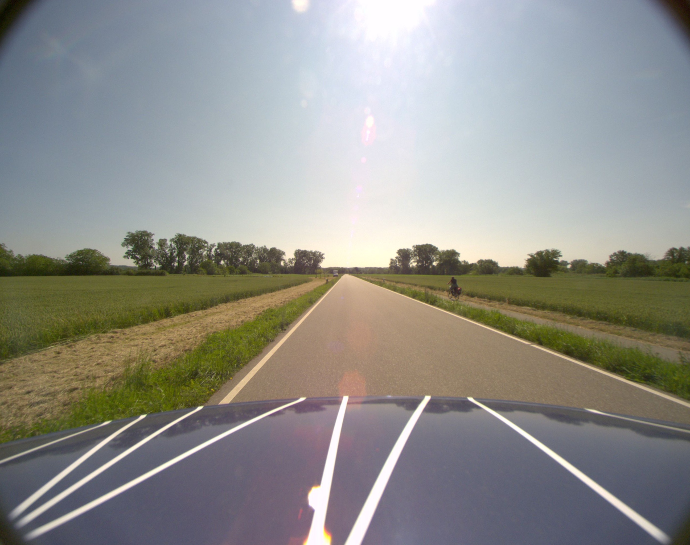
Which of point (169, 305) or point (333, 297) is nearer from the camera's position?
point (169, 305)

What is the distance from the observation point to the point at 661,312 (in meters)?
9.27

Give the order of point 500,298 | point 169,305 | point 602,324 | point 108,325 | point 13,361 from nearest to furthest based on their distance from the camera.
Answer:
point 13,361
point 108,325
point 602,324
point 169,305
point 500,298

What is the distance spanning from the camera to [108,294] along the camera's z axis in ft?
65.2

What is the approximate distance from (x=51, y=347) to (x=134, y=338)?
5.87 feet

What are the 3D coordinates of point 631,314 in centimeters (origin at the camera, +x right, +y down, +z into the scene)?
(1044, 142, 886)

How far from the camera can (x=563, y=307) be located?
1085cm

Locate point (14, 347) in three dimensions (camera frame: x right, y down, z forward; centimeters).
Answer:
(-810, 177, 591)

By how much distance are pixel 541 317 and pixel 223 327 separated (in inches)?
515

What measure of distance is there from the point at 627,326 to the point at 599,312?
1.03m

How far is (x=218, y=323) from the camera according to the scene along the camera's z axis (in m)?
9.79

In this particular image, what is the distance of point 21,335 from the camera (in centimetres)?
641

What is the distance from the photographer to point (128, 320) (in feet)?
29.2

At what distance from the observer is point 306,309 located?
11.0 meters

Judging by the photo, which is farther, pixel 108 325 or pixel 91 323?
pixel 108 325

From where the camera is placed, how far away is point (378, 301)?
45.4 ft

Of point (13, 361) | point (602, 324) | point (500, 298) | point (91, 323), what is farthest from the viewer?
point (500, 298)

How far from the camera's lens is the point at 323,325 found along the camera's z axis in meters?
7.82

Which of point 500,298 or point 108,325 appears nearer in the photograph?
point 108,325

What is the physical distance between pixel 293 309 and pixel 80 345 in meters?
6.36

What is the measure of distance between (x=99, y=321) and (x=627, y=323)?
58.7 ft

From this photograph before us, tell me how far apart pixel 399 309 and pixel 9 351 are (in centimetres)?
1196

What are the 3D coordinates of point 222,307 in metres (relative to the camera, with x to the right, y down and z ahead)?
(-7.56, 1.95, 14.85)
